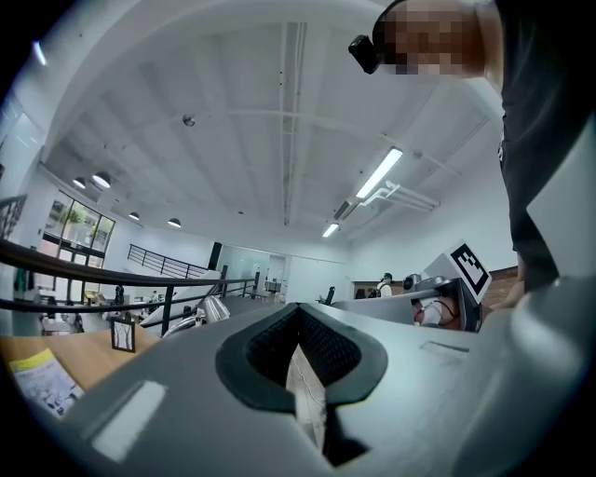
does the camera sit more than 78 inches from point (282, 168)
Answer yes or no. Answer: Yes
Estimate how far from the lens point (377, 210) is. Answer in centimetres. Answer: About 274.1 centimetres from the camera.
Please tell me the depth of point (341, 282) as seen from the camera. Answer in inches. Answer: It's about 214.3 inches away.
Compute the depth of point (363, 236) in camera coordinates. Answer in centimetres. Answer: Its depth is about 504.9 centimetres.
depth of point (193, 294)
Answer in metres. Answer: Looks like 3.166 metres.
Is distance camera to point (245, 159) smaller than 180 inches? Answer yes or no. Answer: Yes
